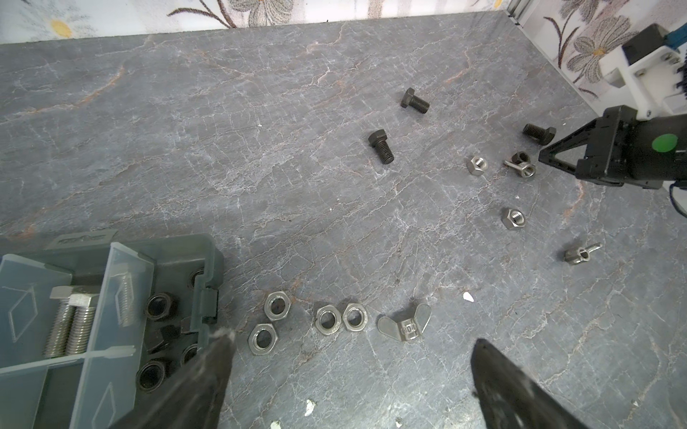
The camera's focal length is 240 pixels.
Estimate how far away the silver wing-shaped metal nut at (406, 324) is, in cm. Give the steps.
True size ≈ 5.0 cm
Edge pixels: (381, 333), (430, 317)
Size in the image = √((430 − 381)² + (333 − 317)²) = 52 px
Distance from the camera = focal length × true size / size in the image = 240 × 5.0 / 52 = 23.1 cm
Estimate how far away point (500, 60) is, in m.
0.467
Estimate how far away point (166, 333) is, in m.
0.198
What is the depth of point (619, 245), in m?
0.330
